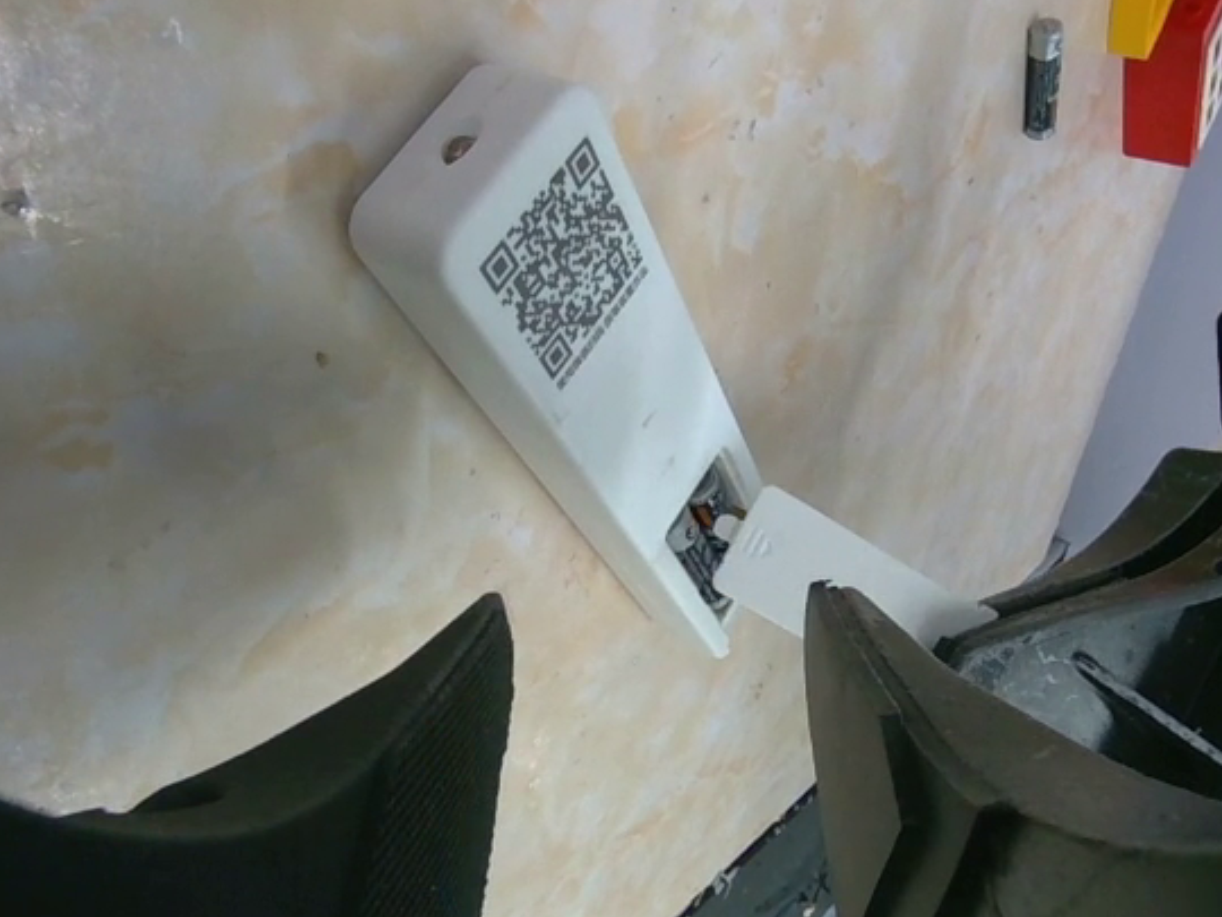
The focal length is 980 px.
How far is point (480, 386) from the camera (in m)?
0.152
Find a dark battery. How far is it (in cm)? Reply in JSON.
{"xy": [1046, 30], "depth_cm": 31.3}
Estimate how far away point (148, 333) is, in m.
0.115
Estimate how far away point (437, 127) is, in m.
0.132
